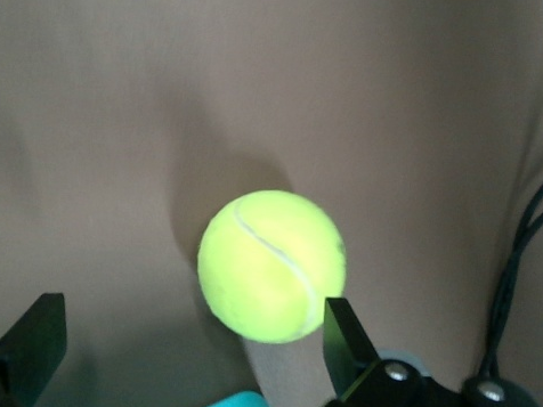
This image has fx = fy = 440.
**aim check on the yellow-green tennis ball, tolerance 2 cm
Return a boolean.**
False

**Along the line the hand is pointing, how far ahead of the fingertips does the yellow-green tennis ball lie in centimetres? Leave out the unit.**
1.5

